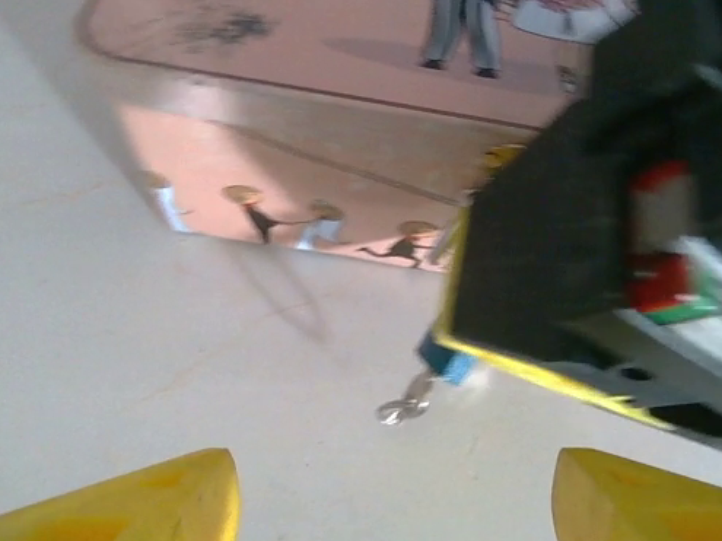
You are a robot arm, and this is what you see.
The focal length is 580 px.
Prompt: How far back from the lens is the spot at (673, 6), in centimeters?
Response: 7.3

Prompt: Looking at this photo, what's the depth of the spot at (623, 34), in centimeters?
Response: 7.9

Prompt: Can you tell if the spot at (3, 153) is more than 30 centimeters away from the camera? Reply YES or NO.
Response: NO.

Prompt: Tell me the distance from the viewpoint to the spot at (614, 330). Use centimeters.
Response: 7.1

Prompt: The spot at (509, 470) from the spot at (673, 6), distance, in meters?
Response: 0.157

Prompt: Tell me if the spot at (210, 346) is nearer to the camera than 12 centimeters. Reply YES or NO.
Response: NO.

